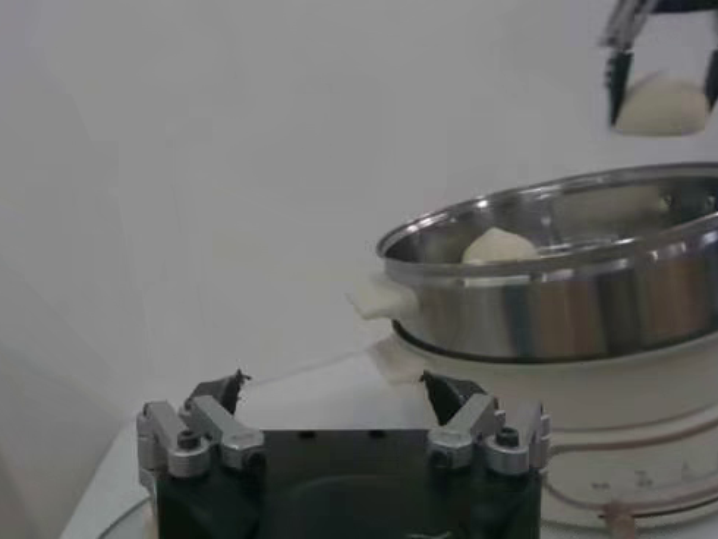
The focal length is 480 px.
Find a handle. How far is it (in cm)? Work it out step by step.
Pixel: (380, 296)
Edge pixels: (353, 306), (407, 288)
Span in pixels = √((407 - 353)² + (306 - 288)²) = 57 px
Real span ≈ 4.3 cm
Depth = focal length × real span / span in pixels = 480 × 4.3 / 57 = 36.2 cm
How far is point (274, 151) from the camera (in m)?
0.686
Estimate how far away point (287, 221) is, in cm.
71.0
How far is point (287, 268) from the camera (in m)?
0.726
